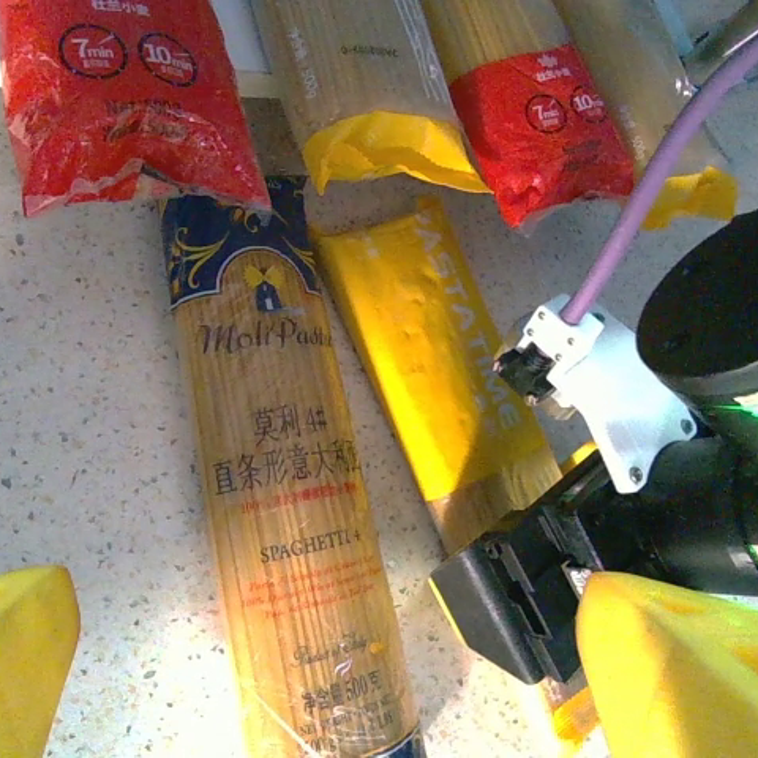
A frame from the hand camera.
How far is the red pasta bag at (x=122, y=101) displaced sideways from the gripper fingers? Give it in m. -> 0.066 metres left.
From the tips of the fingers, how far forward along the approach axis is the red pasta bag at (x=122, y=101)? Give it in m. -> ~0.144 metres.
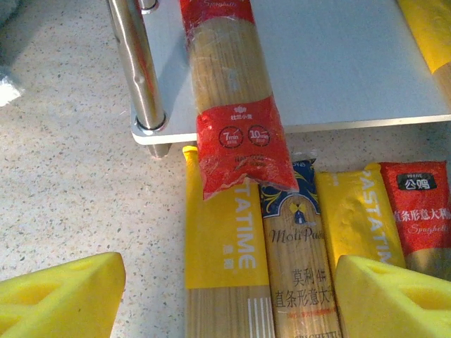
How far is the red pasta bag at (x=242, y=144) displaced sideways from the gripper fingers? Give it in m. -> 0.010 metres right.
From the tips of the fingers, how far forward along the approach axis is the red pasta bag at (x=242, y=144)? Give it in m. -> ~0.146 metres.
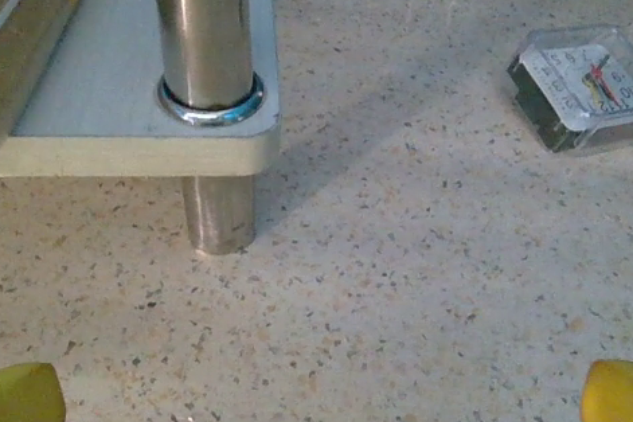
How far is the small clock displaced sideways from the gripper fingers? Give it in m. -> 0.130 metres right.
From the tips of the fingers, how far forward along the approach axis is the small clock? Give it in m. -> ~0.177 metres.
